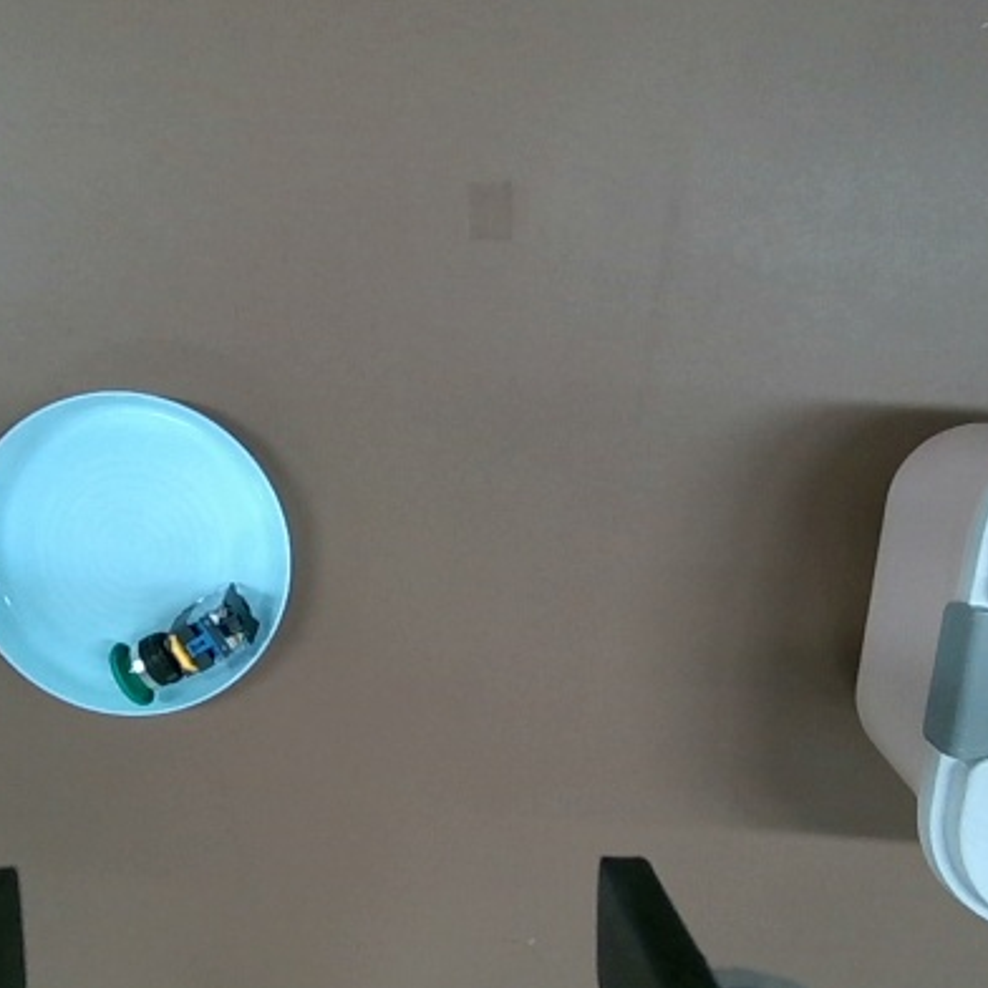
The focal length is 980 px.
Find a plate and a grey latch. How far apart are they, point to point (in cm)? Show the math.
Plate: at (71, 553), depth ≈ 55.6 cm
Grey latch: at (981, 681), depth ≈ 39.1 cm
Gap across the image ≈ 42.0 cm
Depth gap = 55.6 - 39.1 = 16.5 cm
Straight-line distance = √(gap across the image² + depth gap²) = √(42.0² + 16.5²) = 45.1 cm
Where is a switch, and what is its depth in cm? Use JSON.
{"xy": [182, 643], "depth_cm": 52.3}
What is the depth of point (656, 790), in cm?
57.5
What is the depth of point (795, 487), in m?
0.538
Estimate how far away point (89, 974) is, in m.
0.610
